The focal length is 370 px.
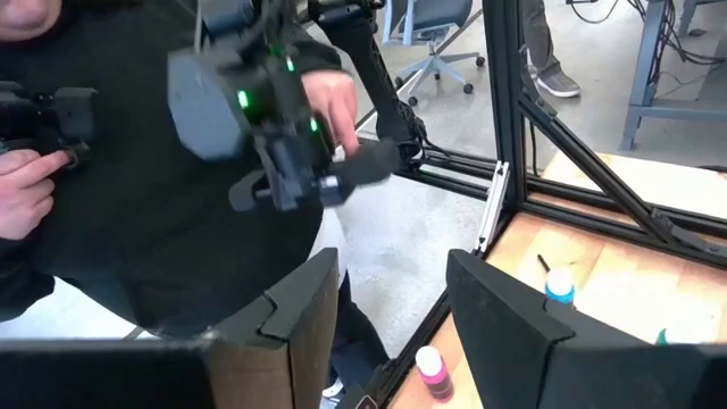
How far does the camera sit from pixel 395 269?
1690mm

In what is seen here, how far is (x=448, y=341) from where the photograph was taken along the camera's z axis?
0.533 metres

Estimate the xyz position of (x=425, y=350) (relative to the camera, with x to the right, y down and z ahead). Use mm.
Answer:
(74, 174, 429)

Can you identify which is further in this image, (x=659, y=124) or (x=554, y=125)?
(x=659, y=124)

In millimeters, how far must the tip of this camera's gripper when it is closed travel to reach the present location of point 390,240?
1738

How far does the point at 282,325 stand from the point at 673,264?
632 millimetres

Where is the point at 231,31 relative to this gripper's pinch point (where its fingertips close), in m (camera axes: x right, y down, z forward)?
(-0.093, -0.126, 0.123)

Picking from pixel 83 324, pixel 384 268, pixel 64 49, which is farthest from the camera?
pixel 83 324

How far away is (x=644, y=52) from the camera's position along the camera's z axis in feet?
4.786

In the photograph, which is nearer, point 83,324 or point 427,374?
point 427,374

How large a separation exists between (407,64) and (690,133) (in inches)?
77.32

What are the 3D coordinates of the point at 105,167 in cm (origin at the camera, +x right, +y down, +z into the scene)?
(-26.6, -3.5, 38.0)

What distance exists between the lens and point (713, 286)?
1.545 feet

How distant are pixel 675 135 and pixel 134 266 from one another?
215.3 cm

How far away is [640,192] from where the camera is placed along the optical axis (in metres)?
0.603

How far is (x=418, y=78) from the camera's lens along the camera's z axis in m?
2.811

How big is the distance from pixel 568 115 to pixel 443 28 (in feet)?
3.283

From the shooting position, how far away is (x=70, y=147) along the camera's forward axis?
35.3cm

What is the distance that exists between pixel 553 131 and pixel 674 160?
154.2 centimetres

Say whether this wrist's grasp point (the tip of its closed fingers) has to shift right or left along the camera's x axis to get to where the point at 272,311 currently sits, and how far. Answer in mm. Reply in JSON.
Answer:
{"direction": "left", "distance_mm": 27}

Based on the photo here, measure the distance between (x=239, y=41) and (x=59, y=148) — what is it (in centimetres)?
24.8

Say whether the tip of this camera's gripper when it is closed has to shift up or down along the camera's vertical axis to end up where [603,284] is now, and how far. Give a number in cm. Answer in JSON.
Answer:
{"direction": "down", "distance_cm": 9.9}

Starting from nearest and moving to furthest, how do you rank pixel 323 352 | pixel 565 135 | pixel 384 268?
pixel 323 352
pixel 565 135
pixel 384 268

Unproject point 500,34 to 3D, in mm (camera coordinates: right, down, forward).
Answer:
(177, -212, 467)

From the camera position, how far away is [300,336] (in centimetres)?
6.6

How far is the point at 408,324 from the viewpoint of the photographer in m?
1.477

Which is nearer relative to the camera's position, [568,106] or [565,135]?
[565,135]
